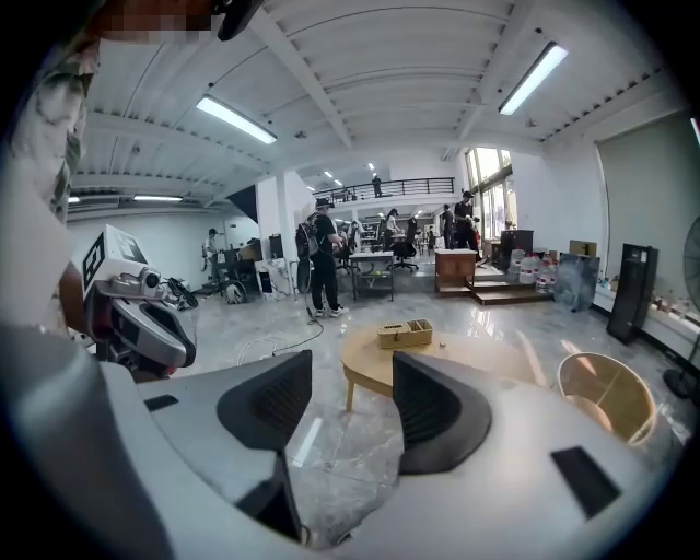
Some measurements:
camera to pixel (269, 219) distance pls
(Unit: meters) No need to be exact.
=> 3.84
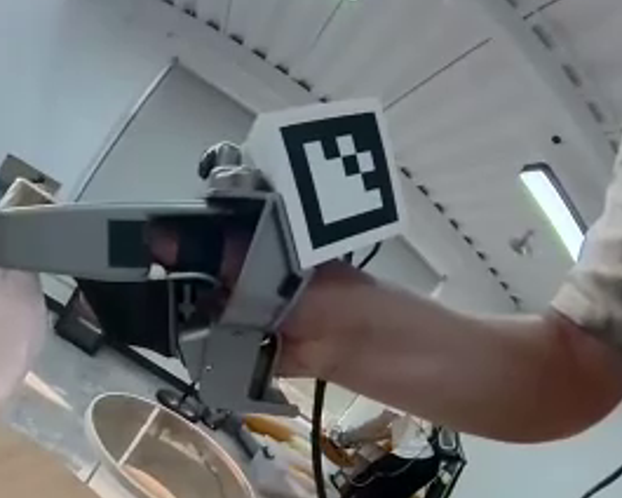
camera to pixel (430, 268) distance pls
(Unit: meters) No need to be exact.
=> 4.22
